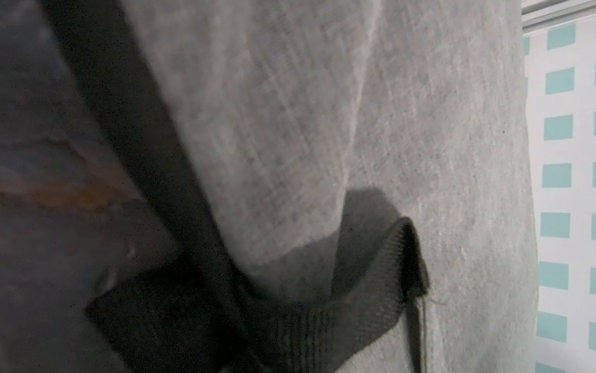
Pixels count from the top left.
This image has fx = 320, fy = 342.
Which one is less deep in the scene, the spot at pixel (x=562, y=238) or the spot at pixel (x=488, y=370)?
the spot at pixel (x=488, y=370)
Which one is closer up, the spot at pixel (x=407, y=165) or the spot at pixel (x=566, y=85)?
the spot at pixel (x=407, y=165)
the spot at pixel (x=484, y=343) further than 4.3 inches from cam
Reply YES or NO.
YES
